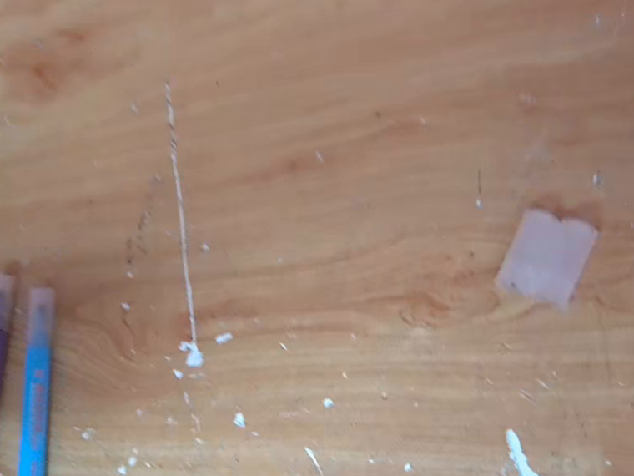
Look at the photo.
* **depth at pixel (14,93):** 413 mm
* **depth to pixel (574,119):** 288 mm
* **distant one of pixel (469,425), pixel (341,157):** Pixel (341,157)
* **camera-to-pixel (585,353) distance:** 263 mm
